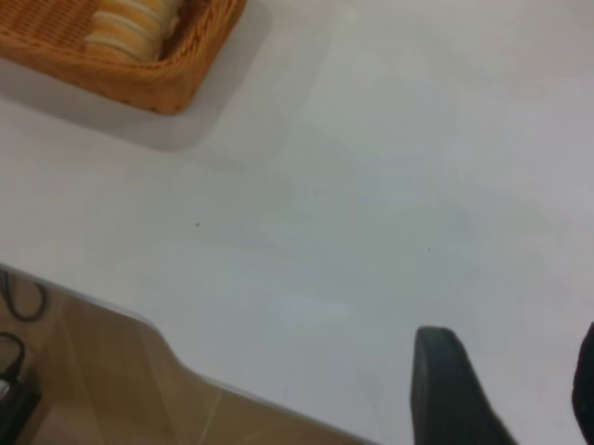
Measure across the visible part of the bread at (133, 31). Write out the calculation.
Real span: about 7.2 cm
Edges: (91, 31), (172, 31)
Span in the image = 172 - 91 = 81 px
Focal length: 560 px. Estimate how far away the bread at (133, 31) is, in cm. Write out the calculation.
Distance from the camera = focal length * real span / span in the image = 560 * 7.2 / 81 = 49.8 cm
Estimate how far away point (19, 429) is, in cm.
125.8
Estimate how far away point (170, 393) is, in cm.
129.2
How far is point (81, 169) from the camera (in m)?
0.480
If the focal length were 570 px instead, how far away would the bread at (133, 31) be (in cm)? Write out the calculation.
Distance from the camera = focal length * real span / span in the image = 570 * 7.2 / 81 = 50.7 cm
